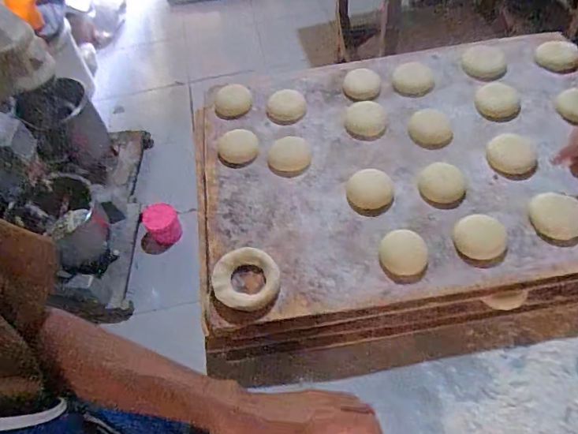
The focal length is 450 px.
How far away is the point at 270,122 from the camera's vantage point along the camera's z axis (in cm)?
69.9

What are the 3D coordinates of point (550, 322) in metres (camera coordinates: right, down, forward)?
(0.319, 0.128, 0.544)

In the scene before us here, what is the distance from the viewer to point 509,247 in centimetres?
53.1

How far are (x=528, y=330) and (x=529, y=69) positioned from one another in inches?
15.94

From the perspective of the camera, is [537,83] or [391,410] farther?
[537,83]

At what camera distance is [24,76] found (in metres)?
1.563

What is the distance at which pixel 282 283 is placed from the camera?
1.753 feet

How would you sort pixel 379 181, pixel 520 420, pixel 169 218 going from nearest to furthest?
1. pixel 520 420
2. pixel 379 181
3. pixel 169 218

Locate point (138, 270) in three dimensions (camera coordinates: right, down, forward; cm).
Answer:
(-60.7, 21.5, 180.3)

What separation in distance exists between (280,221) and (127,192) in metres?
1.509

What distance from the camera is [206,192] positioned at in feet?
2.059

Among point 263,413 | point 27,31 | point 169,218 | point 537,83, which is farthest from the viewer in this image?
point 169,218

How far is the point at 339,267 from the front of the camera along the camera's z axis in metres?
0.542

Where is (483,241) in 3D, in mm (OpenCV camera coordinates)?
(234, 30, 536)

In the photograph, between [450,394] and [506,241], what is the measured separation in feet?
0.623

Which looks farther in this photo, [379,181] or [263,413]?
[379,181]

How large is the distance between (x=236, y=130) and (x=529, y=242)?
43.2 cm

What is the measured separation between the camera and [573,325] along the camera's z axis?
542 millimetres

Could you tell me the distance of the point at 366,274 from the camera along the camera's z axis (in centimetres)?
53.2

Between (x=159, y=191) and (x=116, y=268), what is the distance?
44.6 centimetres

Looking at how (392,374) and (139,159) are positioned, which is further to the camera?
(139,159)

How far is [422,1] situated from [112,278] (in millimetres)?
1709

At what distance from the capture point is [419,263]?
0.527m
